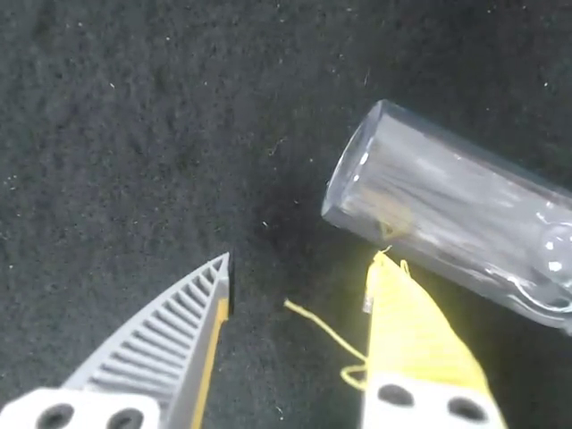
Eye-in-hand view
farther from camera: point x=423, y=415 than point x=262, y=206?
No
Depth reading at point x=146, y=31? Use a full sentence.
The range from the camera to point x=146, y=31 is 0.157 m.
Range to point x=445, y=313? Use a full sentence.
Point x=445, y=313 appears at a camera distance of 0.152 m.
